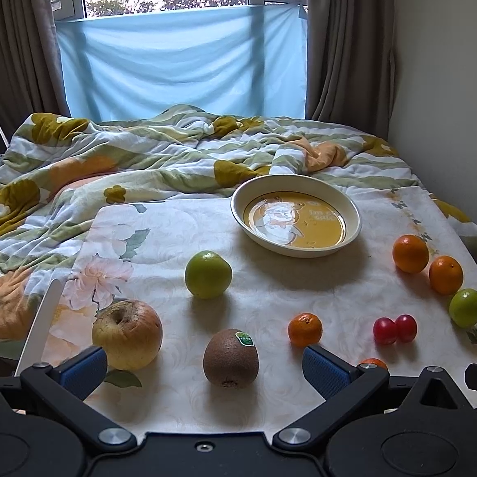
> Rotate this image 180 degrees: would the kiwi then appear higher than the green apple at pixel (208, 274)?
Yes.
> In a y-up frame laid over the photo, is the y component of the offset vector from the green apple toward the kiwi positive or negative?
Negative.
